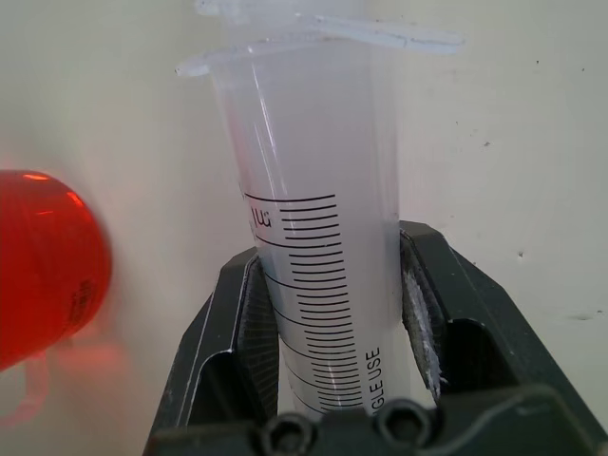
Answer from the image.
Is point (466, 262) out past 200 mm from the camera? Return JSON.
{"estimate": false}
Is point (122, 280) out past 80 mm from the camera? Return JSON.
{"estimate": true}
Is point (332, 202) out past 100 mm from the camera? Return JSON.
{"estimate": false}
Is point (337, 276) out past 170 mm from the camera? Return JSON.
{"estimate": false}
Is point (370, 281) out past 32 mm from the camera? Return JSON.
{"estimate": true}
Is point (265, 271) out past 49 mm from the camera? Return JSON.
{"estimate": true}
